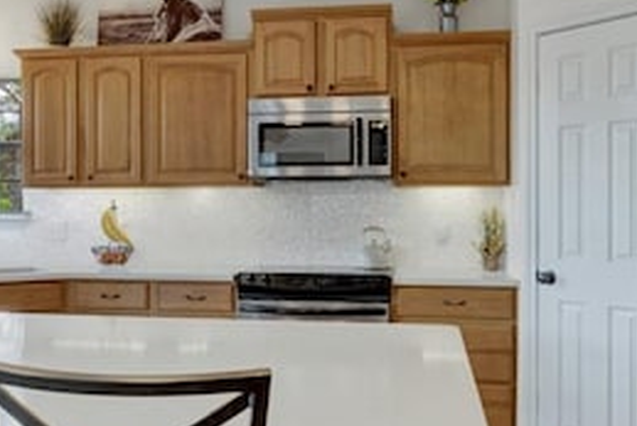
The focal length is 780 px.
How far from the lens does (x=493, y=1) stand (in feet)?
15.1

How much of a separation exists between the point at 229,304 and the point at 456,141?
1.54 metres

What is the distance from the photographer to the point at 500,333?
4060 mm

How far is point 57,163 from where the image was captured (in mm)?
4698

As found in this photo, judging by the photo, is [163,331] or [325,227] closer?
[163,331]

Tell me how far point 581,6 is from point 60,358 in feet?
9.46

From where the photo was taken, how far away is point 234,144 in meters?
4.53

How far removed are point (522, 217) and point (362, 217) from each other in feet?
3.48

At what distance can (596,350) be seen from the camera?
3.65 metres

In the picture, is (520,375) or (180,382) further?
(520,375)

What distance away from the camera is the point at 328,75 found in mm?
4394

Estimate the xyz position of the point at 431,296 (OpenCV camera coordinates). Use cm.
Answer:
(58, 43, 411)

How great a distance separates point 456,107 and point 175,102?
5.32 ft

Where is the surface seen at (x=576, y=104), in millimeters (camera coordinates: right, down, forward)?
(1215, -516, 3744)

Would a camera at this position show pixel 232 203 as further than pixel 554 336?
Yes

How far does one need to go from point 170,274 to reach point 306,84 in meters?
1.32

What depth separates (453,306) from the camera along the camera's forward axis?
409cm

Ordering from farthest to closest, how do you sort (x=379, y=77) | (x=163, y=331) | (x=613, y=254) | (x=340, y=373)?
(x=379, y=77) → (x=613, y=254) → (x=163, y=331) → (x=340, y=373)

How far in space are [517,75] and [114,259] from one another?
2.64 meters

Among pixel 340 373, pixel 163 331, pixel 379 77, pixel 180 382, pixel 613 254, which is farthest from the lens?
pixel 379 77

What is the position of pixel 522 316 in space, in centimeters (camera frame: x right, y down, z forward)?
(102, 51, 399)

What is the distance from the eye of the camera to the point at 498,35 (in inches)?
167

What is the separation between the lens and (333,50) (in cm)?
438
